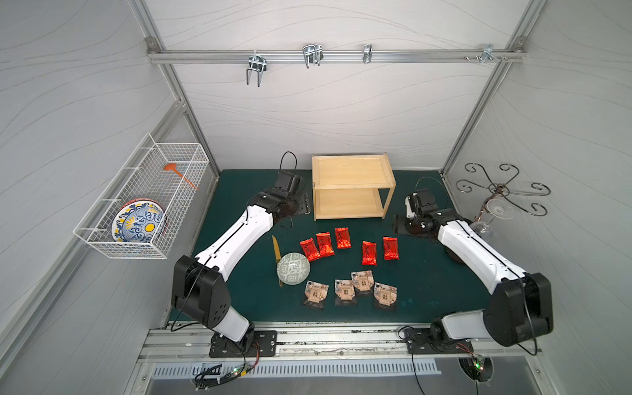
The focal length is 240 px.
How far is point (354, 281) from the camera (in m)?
0.874
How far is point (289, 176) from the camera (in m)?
0.652
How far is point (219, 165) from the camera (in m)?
1.240
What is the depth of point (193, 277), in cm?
47.9
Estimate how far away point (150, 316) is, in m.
0.774
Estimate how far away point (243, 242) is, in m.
0.499
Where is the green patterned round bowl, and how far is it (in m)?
(293, 268), 0.902 m
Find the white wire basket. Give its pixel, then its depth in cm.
(142, 214), 63.6 cm
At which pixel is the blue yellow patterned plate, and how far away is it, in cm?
(139, 220), 63.2 cm
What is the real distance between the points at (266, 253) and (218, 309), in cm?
50.5
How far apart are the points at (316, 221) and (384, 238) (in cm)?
29.4
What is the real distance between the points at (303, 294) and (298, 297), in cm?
2.3
